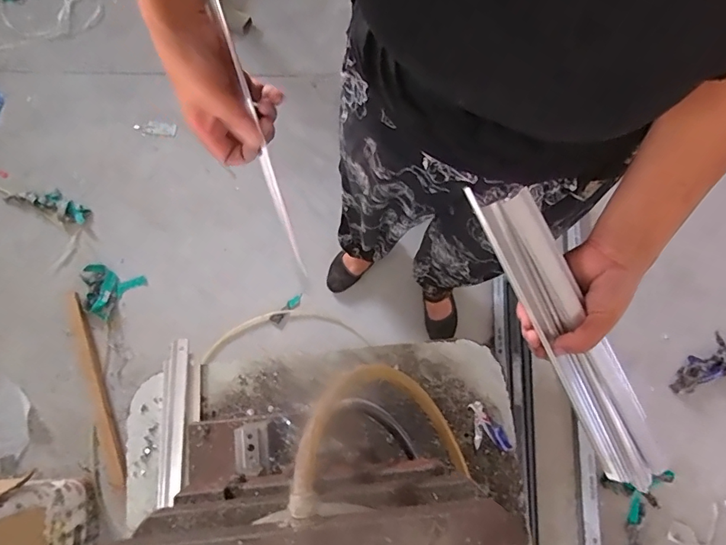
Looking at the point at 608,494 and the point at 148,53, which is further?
the point at 148,53

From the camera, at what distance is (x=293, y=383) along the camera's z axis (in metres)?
0.51

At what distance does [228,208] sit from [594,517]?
4.692 ft

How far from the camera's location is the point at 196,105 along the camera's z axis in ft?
1.33

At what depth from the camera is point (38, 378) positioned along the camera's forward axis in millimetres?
1362

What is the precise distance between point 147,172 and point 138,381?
2.154 ft

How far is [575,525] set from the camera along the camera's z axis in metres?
1.29

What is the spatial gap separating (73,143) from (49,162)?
0.321 ft

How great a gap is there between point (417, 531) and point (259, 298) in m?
1.25

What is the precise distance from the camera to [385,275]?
4.504 ft

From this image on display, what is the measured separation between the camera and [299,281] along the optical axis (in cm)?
144.9

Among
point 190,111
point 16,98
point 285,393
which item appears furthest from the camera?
point 16,98

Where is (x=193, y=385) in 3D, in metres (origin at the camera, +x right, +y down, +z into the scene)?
(-0.186, 0.124, 0.509)

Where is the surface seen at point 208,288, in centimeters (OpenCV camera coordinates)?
(-48.5, 4.9, 145.8)

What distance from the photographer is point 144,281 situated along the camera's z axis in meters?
1.44

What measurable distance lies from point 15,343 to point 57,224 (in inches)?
14.91

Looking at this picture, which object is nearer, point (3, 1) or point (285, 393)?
point (285, 393)

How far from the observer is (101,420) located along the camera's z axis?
1348 millimetres

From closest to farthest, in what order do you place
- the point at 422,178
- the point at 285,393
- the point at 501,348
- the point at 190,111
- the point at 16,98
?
the point at 190,111, the point at 285,393, the point at 422,178, the point at 501,348, the point at 16,98

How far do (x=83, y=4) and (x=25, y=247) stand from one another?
87.0cm

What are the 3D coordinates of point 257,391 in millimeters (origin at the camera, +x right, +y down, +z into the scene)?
(-117, 132, 511)

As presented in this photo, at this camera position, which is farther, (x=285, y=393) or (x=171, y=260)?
(x=171, y=260)

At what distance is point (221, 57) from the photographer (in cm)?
41.4
